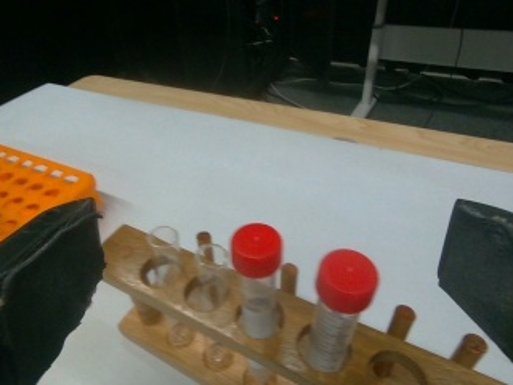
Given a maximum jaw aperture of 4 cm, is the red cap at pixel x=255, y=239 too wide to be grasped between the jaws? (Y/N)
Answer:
N.
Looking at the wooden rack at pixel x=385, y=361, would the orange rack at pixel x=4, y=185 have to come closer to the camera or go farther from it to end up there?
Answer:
Closer.
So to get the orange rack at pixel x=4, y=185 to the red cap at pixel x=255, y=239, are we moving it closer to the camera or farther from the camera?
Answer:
Closer.
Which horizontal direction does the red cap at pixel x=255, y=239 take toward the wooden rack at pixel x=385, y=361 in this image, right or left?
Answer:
Right.
